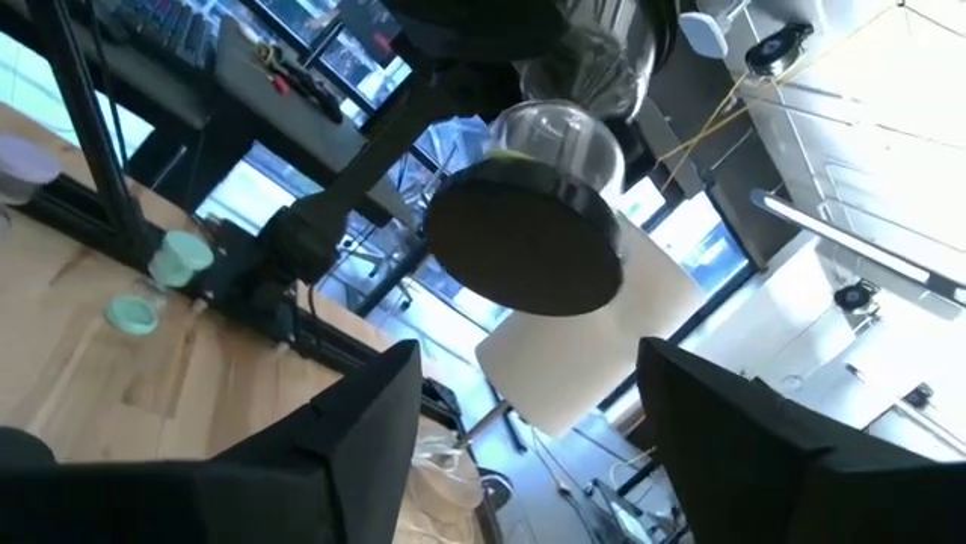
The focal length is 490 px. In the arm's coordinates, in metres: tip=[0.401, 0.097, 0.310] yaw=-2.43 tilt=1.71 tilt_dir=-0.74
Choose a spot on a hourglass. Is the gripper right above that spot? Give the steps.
Hourglass: at (529, 227)
Where the gripper would land: (539, 354)
Gap right in the picture ≈ -0.022 m
Gap up in the picture ≈ -0.009 m, after correcting for the viewing angle (in raw pixels, the point is above the landing spot)
Picture right, in the arm's axes = (cos(yaw), sin(yaw)) = (cos(-2.43), sin(-2.43)) = (-0.757, -0.653)
Picture up, in the arm's axes = (-sin(yaw), cos(yaw)) = (0.653, -0.757)
Move = gap right × picture right + gap up × picture up = -0.022 × (-0.757, -0.653) + (-0.009) × (0.653, -0.757) = (0.011, 0.021) m
New position = tip + move = (0.401, 0.097) + (0.011, 0.021) = (0.412, 0.118) m
Length of the move = √(0.011² + 0.021²) = 0.024 m
Lined up (within 0.02 m)? 0.024 ≥ 0.02, so no
